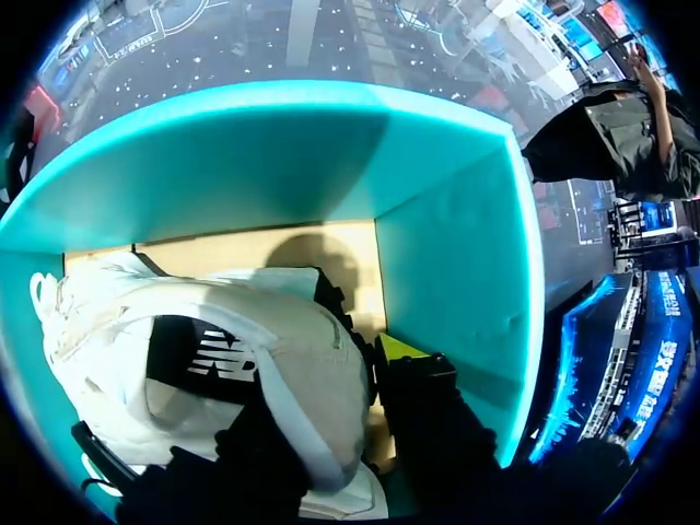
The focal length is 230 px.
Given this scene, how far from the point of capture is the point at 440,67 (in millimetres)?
257

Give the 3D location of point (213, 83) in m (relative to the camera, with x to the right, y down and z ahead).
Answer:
(-0.154, -0.184, 0.168)

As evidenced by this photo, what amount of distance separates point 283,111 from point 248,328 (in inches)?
2.43

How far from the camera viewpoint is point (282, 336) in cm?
6.7

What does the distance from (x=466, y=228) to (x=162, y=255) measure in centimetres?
20.6

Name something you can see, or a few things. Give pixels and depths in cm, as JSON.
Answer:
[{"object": "box wall", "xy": [459, 252], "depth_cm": 9.4}, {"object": "white shoe", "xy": [253, 340], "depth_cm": 6.3}]

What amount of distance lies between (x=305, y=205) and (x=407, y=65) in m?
0.28

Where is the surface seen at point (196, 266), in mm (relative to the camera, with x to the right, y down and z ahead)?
(-121, 11, 147)

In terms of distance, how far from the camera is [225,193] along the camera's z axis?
84 mm

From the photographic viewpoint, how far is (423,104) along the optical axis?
51 mm

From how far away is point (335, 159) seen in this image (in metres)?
0.07

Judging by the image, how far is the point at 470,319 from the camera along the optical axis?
89mm

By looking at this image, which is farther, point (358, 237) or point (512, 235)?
point (358, 237)

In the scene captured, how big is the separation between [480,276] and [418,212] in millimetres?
54

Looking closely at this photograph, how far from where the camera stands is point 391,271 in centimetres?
16.7

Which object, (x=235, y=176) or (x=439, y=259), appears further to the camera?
(x=439, y=259)

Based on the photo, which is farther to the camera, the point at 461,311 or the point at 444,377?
the point at 461,311

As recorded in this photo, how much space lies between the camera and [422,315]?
129 mm
